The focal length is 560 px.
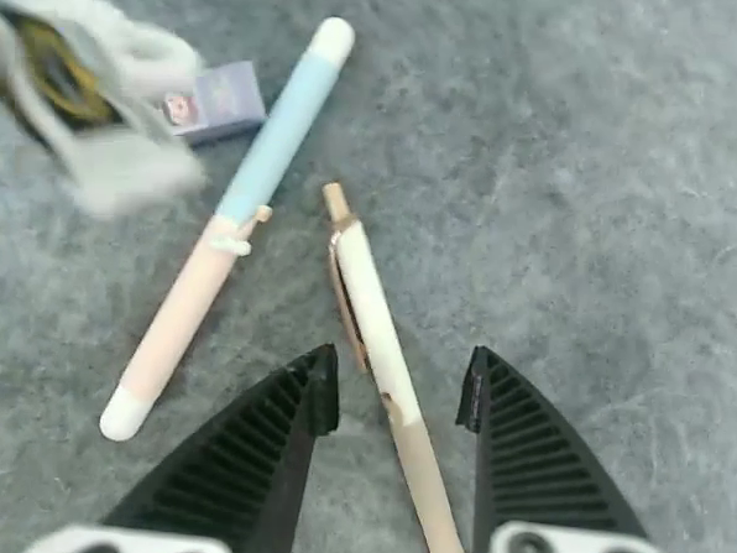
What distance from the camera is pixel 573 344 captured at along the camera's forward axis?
197mm

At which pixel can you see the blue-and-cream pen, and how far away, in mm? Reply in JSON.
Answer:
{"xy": [224, 225], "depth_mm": 172}

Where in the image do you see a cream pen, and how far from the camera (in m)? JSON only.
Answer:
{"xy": [377, 337], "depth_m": 0.181}

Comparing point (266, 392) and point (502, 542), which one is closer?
point (502, 542)

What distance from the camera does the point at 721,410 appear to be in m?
0.204

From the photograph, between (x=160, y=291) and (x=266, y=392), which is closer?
(x=266, y=392)

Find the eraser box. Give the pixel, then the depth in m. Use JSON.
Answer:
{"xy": [212, 102], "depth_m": 0.169}

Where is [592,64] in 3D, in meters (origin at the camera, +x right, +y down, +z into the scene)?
(0.084, -0.079, 0.207)

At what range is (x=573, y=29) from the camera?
20.6 centimetres

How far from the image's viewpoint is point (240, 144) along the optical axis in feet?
0.608

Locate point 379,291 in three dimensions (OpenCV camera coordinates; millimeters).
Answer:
(3, 5, 183)

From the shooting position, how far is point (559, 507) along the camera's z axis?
0.084 meters

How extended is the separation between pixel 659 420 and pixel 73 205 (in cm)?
21.2

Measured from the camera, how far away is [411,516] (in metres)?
0.185

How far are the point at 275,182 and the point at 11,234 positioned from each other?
0.267ft

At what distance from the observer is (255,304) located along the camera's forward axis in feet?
0.599

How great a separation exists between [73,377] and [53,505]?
38 mm

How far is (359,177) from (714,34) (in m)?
0.153

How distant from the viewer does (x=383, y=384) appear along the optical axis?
180 mm
